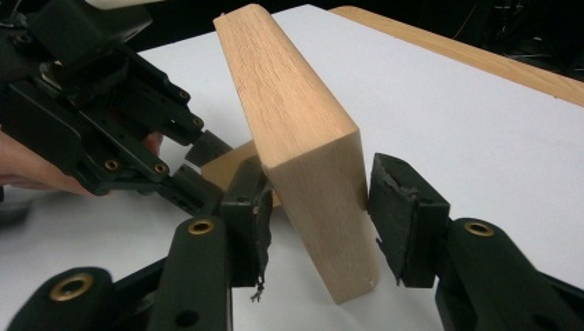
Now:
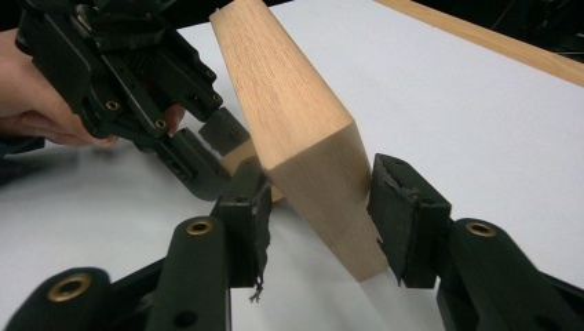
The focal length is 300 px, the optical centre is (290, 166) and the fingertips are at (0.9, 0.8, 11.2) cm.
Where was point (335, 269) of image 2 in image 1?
[317, 290]
